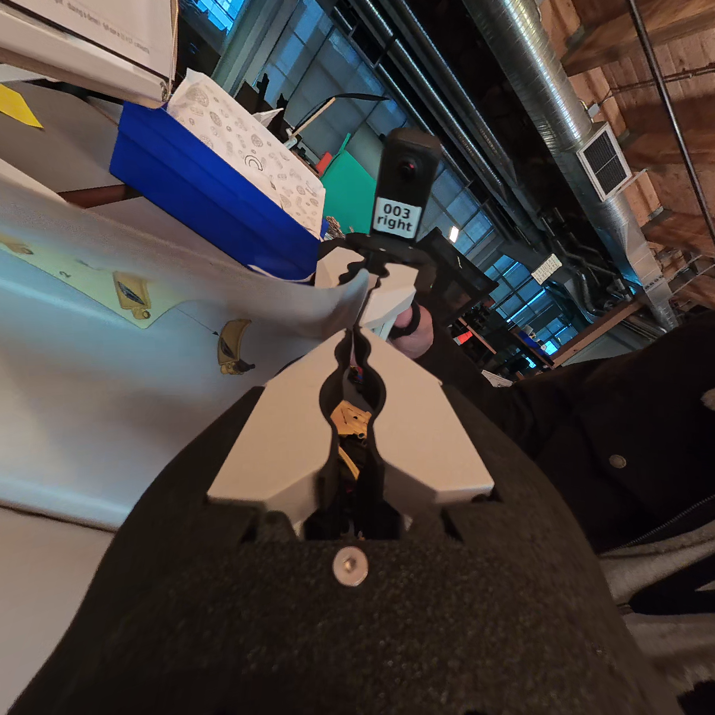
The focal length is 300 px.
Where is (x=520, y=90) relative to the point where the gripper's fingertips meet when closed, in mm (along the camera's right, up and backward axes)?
(1625, 2647, -2840)

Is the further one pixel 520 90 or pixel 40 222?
pixel 520 90

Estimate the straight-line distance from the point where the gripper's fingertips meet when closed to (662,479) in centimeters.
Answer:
40.7

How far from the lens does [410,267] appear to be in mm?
236

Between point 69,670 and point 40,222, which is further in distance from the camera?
point 40,222

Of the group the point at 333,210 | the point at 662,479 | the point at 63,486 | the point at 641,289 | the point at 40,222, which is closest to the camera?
the point at 40,222

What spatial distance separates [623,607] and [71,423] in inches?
19.19

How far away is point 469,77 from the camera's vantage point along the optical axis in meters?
4.395

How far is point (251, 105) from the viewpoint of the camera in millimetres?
3872

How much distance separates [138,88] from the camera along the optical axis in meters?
0.196

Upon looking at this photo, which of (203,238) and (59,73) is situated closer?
(59,73)

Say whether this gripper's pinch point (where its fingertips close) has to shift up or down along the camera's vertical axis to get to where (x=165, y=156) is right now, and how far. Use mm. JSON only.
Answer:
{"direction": "up", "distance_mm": 222}

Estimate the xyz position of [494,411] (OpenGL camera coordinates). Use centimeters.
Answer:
(19.9, -7.9, -43.5)

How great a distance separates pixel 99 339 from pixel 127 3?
222mm

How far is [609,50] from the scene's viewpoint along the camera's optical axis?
2.579 metres

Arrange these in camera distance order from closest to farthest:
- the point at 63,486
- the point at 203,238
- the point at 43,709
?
the point at 43,709
the point at 63,486
the point at 203,238

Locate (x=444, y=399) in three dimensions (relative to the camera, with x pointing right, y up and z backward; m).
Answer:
(0.026, -0.013, -0.091)

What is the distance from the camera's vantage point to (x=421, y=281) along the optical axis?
0.216 m

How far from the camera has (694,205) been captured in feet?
11.638

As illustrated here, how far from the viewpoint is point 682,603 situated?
0.279 m

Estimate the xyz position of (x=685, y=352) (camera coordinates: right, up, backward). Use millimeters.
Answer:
(413, 6, -378)

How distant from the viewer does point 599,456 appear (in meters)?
0.362

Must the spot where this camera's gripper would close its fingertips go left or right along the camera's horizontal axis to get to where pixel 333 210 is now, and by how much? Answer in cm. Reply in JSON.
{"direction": "left", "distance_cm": 10.3}

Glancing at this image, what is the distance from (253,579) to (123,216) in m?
0.408

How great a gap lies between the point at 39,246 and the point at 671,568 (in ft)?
1.652

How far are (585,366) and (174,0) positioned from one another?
2.040 ft

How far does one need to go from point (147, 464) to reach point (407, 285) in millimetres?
176
